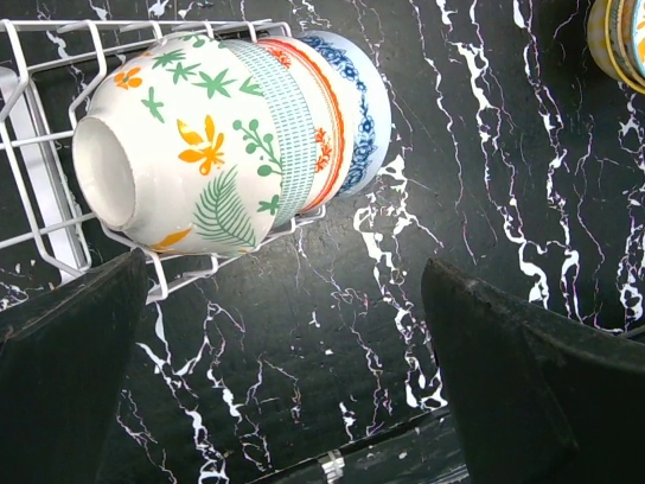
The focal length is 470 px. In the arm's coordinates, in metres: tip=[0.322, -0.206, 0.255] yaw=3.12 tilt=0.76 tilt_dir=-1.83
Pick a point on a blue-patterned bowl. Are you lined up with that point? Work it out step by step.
Blue-patterned bowl: at (337, 50)
Going straight down, the gripper lands at: (252, 223)
Error right in the picture ~ 0.062 m
Error up in the picture ~ 0.093 m
Picture right, in the arm's axes = (cos(yaw), sin(yaw)) = (cos(3.12), sin(3.12)) = (-1.000, 0.022)
Picture up, in the arm's axes = (-sin(yaw), cos(yaw)) = (-0.022, -1.000)
Move = error right * picture right + error up * picture up = 0.062 * (-1.000, 0.022) + 0.093 * (-0.022, -1.000) = (-0.064, -0.092) m
Goal = tip + move = (0.322, -0.206) + (-0.064, -0.092) = (0.258, -0.298) m
Distance to move = sqrt((-0.064)**2 + (-0.092)**2) = 0.112 m
Lined up (within 0.02 m)? 0.112 >= 0.02, so no
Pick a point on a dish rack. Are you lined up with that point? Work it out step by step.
Dish rack: at (50, 198)
Going straight down, the gripper lands at: (252, 223)
Error right in the picture ~ -0.128 m
Error up in the picture ~ -0.003 m
Picture right, in the arm's axes = (cos(yaw), sin(yaw)) = (cos(3.12), sin(3.12)) = (-1.000, 0.022)
Picture up, in the arm's axes = (-sin(yaw), cos(yaw)) = (-0.022, -1.000)
Move = error right * picture right + error up * picture up = -0.128 * (-1.000, 0.022) + (-0.003) * (-0.022, -1.000) = (0.128, 0.000) m
Goal = tip + move = (0.322, -0.206) + (0.128, 0.000) = (0.450, -0.206) m
Distance to move = sqrt(0.128**2 + 0.000**2) = 0.128 m
Lined up (within 0.02 m)? 0.128 >= 0.02, so no
